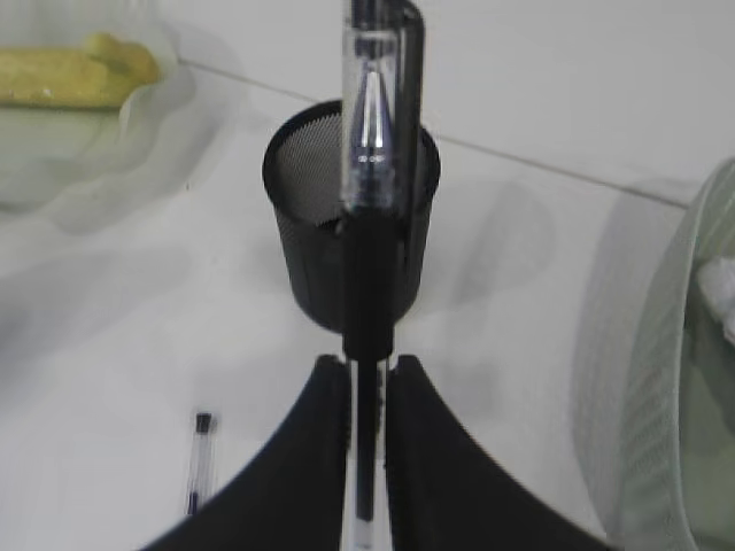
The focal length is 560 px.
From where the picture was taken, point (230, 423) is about 0.300 metres away.
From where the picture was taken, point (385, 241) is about 0.094 metres away.
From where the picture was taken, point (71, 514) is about 0.277 metres away.
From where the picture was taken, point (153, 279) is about 0.348 metres away.
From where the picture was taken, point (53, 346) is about 0.326 metres away.
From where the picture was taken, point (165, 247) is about 0.361 metres away.
